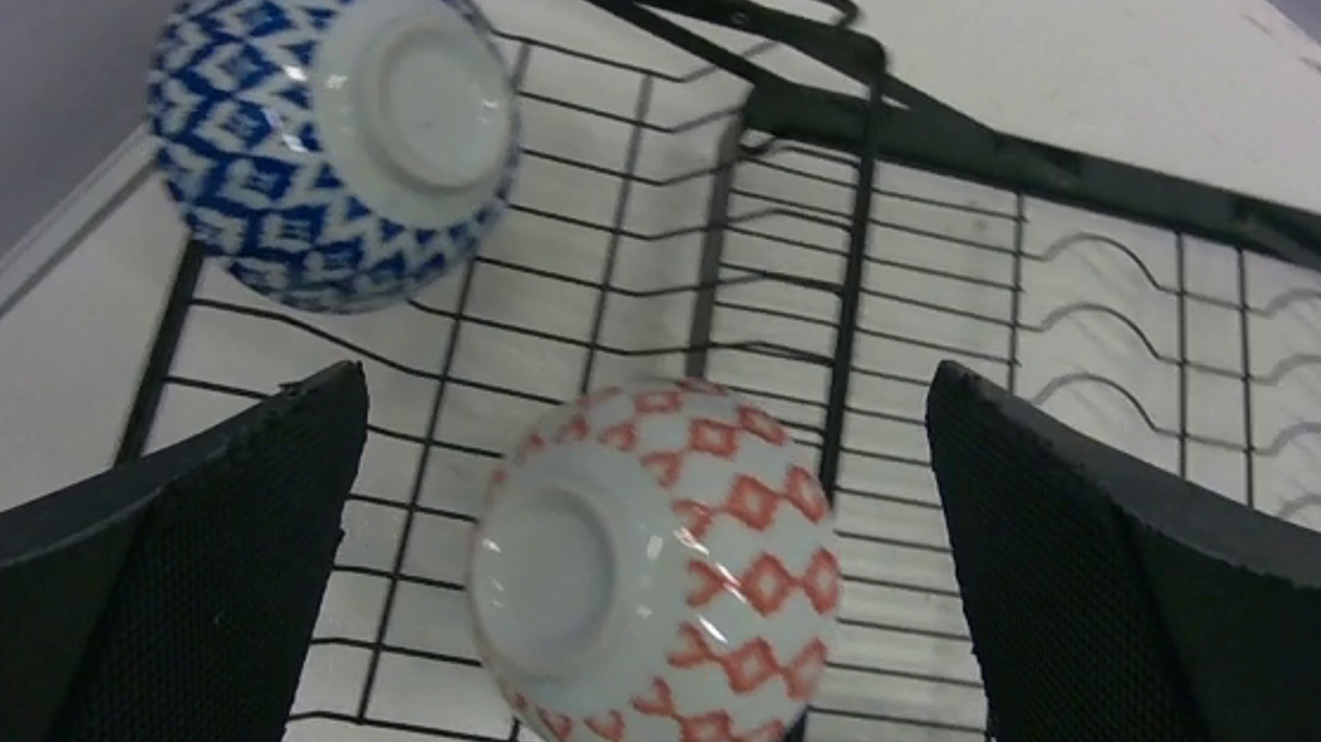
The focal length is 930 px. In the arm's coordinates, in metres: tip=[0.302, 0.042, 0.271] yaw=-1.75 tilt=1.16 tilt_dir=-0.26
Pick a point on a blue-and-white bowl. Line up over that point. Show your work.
Blue-and-white bowl: at (335, 131)
Spot straight below the gripper: (576, 485)
Gap right in the picture ≈ -0.068 m
Gap up in the picture ≈ 0.090 m
Picture right, in the arm's axes = (cos(yaw), sin(yaw)) = (cos(-1.75), sin(-1.75)) = (-0.178, -0.984)
Picture up, in the arm's axes = (-sin(yaw), cos(yaw)) = (0.984, -0.178)
Move = gap right * picture right + gap up * picture up = -0.068 * (-0.178, -0.984) + 0.090 * (0.984, -0.178) = (0.101, 0.051) m
Goal = tip + move = (0.302, 0.042) + (0.101, 0.051) = (0.403, 0.093) m
Distance to move = sqrt(0.101^2 + 0.051^2) = 0.113 m
Lined up already (within 0.02 m)? 0.113 >= 0.02, so no
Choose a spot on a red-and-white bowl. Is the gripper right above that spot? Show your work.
Red-and-white bowl: at (653, 579)
Spot straight below the gripper: (576, 485)
Gap right in the picture ≈ 0.019 m
Gap up in the picture ≈ -0.023 m
Picture right, in the arm's axes = (cos(yaw), sin(yaw)) = (cos(-1.75), sin(-1.75)) = (-0.178, -0.984)
Picture up, in the arm's axes = (-sin(yaw), cos(yaw)) = (0.984, -0.178)
Move = gap right * picture right + gap up * picture up = 0.019 * (-0.178, -0.984) + (-0.023) * (0.984, -0.178) = (-0.026, -0.015) m
Goal = tip + move = (0.302, 0.042) + (-0.026, -0.015) = (0.276, 0.027) m
Distance to move = sqrt((-0.026)^2 + (-0.015)^2) = 0.030 m
Lined up (within 0.02 m)? 0.030 >= 0.02, so no
